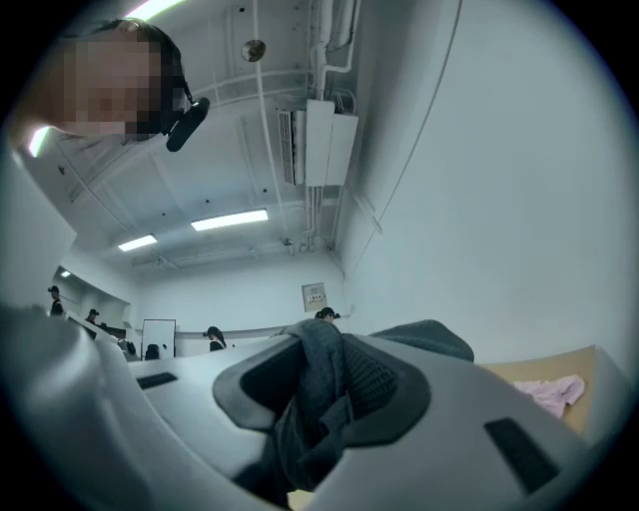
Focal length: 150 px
true distance the spot at pixel (212, 322) to the spot at pixel (415, 283) = 3.62m
true distance the spot at pixel (449, 234) to the spot at pixel (273, 301) = 3.00m
true distance the spot at pixel (241, 262) to the spot at pixel (319, 237) = 1.92m
the spot at pixel (319, 215) distance to camera = 2.69m
